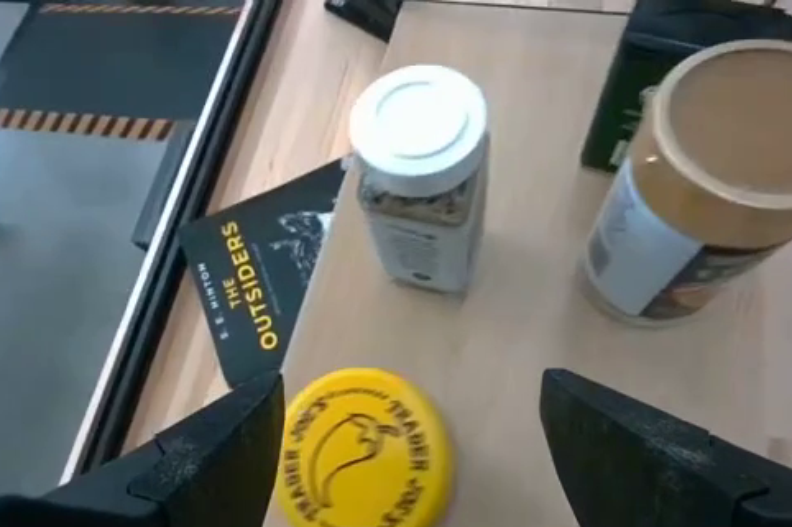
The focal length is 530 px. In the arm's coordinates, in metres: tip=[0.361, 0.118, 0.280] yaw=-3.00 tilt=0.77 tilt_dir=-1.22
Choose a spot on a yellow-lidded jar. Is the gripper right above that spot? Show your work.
Yellow-lidded jar: pixel (367, 460)
Going straight down, the gripper lands at: (430, 420)
Offset right in the image ≈ -0.017 m
Offset up in the image ≈ -0.010 m
Image right, in the arm's axes = (cos(yaw), sin(yaw)) = (cos(-3.00), sin(-3.00)) = (-0.990, -0.141)
Image up, in the arm's axes = (-sin(yaw), cos(yaw)) = (0.141, -0.990)
Move = offset right × image right + offset up × image up = -0.017 × (-0.990, -0.141) + (-0.010) × (0.141, -0.990) = (0.015, 0.012) m
Target = tip + move = (0.361, 0.118) + (0.015, 0.012) = (0.376, 0.130) m
Length of the move = √(0.015² + 0.012²) = 0.019 m
Lined up (within 0.02 m)? 0.019 < 0.02, so yes
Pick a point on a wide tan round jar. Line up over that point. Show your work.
Wide tan round jar: pixel (727, 164)
Going straight down, the gripper lands at: (430, 420)
Offset right in the image ≈ 0.086 m
Offset up in the image ≈ 0.067 m
Image right, in the arm's axes = (cos(yaw), sin(yaw)) = (cos(-3.00), sin(-3.00)) = (-0.990, -0.141)
Image up, in the arm's axes = (-sin(yaw), cos(yaw)) = (0.141, -0.990)
Move = offset right × image right + offset up × image up = 0.086 × (-0.990, -0.141) + 0.067 × (0.141, -0.990) = (-0.076, -0.078) m
Target = tip + move = (0.361, 0.118) + (-0.076, -0.078) = (0.285, 0.040) m
Length of the move = √((-0.076)² + (-0.078)²) = 0.109 m
Lined up already (within 0.02 m)? 0.109 ≥ 0.02, so no
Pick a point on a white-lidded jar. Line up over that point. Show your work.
White-lidded jar: pixel (419, 173)
Going straight down, the gripper lands at: (430, 420)
Offset right in the image ≈ 0.001 m
Offset up in the image ≈ 0.076 m
Image right, in the arm's axes = (cos(yaw), sin(yaw)) = (cos(-3.00), sin(-3.00)) = (-0.990, -0.141)
Image up, in the arm's axes = (-sin(yaw), cos(yaw)) = (0.141, -0.990)
Move = offset right × image right + offset up × image up = 0.001 × (-0.990, -0.141) + 0.076 × (0.141, -0.990) = (0.010, -0.075) m
Target = tip + move = (0.361, 0.118) + (0.010, -0.075) = (0.371, 0.043) m
Length of the move = √(0.010² + (-0.075)²) = 0.076 m
Lined up already (within 0.02 m)? 0.076 ≥ 0.02, so no
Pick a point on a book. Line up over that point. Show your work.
Book: pixel (268, 281)
Going straight down, the gripper lands at: (430, 420)
Offset right in the image ≈ -0.141 m
Offset up in the image ≈ 0.153 m
Image right, in the arm's axes = (cos(yaw), sin(yaw)) = (cos(-3.00), sin(-3.00)) = (-0.990, -0.141)
Image up, in the arm's axes = (-sin(yaw), cos(yaw)) = (0.141, -0.990)
Move = offset right × image right + offset up × image up = -0.141 × (-0.990, -0.141) + 0.153 × (0.141, -0.990) = (0.161, -0.132) m
Target = tip + move = (0.361, 0.118) + (0.161, -0.132) = (0.522, -0.014) m
Length of the move = √(0.161² + (-0.132)²) = 0.208 m
Lined up already (within 0.02 m)? 0.208 ≥ 0.02, so no
